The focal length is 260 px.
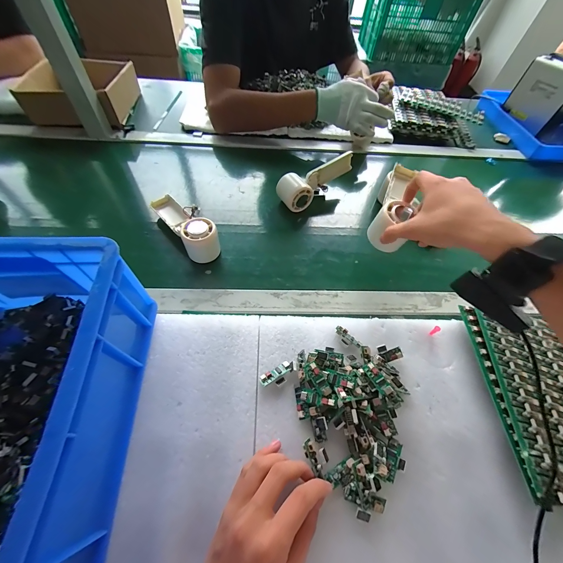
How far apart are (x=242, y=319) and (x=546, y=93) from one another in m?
0.949

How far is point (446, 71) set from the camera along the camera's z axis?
2.070 m

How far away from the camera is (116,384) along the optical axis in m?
0.280

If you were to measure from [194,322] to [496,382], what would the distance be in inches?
15.11

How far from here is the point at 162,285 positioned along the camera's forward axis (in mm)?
432

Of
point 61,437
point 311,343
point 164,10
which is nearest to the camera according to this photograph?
point 61,437

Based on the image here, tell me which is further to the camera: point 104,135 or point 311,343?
point 104,135

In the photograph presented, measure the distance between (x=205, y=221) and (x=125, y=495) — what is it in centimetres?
34.7

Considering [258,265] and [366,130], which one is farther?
[366,130]

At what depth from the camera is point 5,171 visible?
0.719 meters

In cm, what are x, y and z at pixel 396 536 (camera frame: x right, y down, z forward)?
(11.1, 24.6, 25.4)

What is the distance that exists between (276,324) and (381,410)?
157 mm

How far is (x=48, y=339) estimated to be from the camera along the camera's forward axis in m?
0.297

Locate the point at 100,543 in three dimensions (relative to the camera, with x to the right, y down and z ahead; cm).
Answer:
(-15.9, 23.0, 23.2)

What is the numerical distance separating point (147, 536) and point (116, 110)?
2.480 ft

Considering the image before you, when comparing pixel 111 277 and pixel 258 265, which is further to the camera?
pixel 258 265

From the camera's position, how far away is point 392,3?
177.5 cm

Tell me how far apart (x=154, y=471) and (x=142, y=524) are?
1.62 inches

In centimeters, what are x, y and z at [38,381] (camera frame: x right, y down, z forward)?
(-24.9, 10.3, 26.9)

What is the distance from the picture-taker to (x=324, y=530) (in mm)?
247

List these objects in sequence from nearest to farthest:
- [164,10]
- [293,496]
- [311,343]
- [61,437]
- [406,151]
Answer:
[61,437]
[293,496]
[311,343]
[406,151]
[164,10]

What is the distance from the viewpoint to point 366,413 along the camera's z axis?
286 mm

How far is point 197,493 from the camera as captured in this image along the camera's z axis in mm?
257
